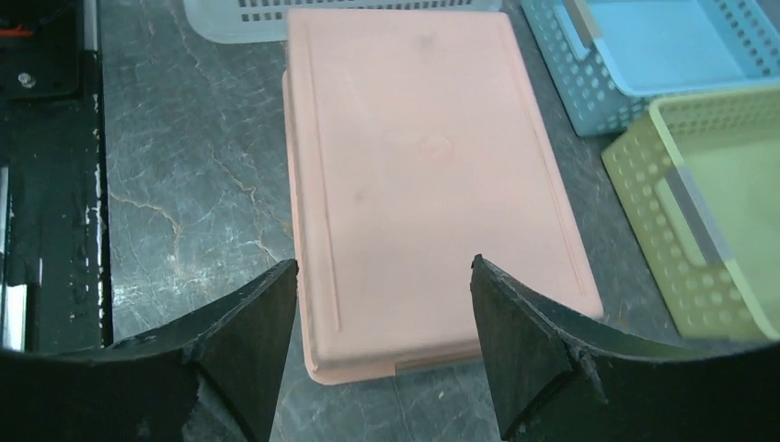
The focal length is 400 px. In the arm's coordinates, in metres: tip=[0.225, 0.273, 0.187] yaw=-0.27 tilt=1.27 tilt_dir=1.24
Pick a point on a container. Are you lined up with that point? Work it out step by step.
Container: at (426, 184)
Going straight down, the gripper lands at: (356, 309)
Offset right in the picture ≈ 0.046 m
Offset up in the picture ≈ 0.086 m
Picture right, in the arm's axes = (cos(yaw), sin(yaw)) = (cos(-0.27), sin(-0.27)) = (0.964, -0.267)
Picture up, in the arm's axes = (-sin(yaw), cos(yaw)) = (0.267, 0.964)
Move = offset right × picture right + offset up × picture up = 0.046 × (0.964, -0.267) + 0.086 × (0.267, 0.964) = (0.067, 0.071) m
Target = tip + move = (0.225, 0.273) + (0.067, 0.071) = (0.292, 0.344) m
Distance to move = √(0.067² + 0.071²) = 0.098 m
Lined up (within 0.02 m)? 0.098 ≥ 0.02, so no
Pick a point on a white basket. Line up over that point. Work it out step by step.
White basket: at (231, 22)
Going straight down, the gripper lands at: (356, 309)
Offset right in the picture ≈ -0.122 m
Offset up in the picture ≈ 0.282 m
Picture right, in the arm's axes = (cos(yaw), sin(yaw)) = (cos(-0.27), sin(-0.27)) = (0.964, -0.267)
Picture up, in the arm's axes = (-sin(yaw), cos(yaw)) = (0.267, 0.964)
Move = offset right × picture right + offset up × picture up = -0.122 × (0.964, -0.267) + 0.282 × (0.267, 0.964) = (-0.042, 0.304) m
Target = tip + move = (0.225, 0.273) + (-0.042, 0.304) = (0.183, 0.577) m
Distance to move = √((-0.042)² + 0.304²) = 0.307 m
Lined up before the move (within 0.02 m)? 0.307 ≥ 0.02, so no
